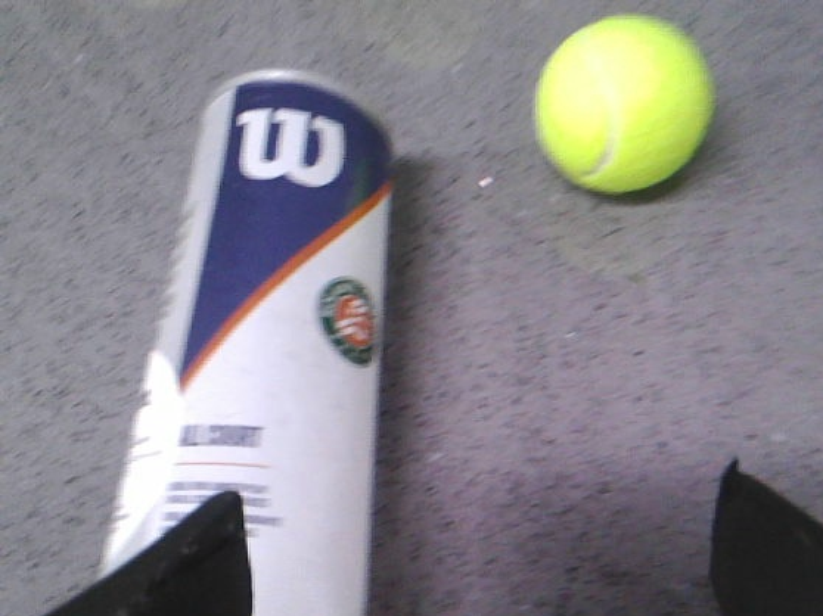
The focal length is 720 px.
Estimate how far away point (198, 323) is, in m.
0.215
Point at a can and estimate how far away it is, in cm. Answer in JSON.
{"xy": [280, 369], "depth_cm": 20.9}
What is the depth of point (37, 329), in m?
0.308
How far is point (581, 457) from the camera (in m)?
0.258
